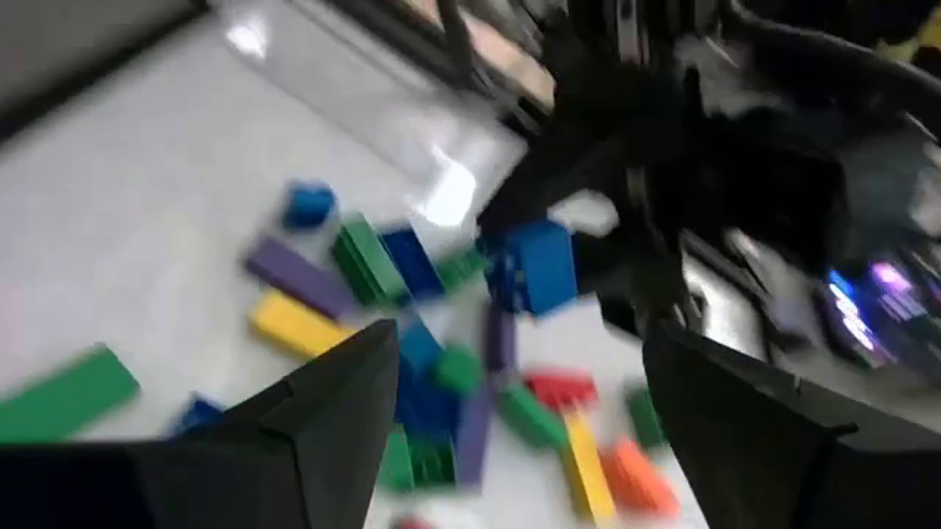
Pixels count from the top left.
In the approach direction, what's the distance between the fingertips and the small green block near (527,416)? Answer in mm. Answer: approximately 192 mm
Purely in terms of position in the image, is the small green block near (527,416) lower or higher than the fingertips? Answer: lower
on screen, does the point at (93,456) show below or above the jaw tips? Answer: below
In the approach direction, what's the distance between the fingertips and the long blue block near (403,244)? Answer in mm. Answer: approximately 256 mm
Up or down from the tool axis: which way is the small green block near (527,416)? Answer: down
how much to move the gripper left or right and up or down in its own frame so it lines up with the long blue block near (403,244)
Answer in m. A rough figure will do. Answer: 0.06 m left, then 0.06 m down
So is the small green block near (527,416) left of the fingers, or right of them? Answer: right
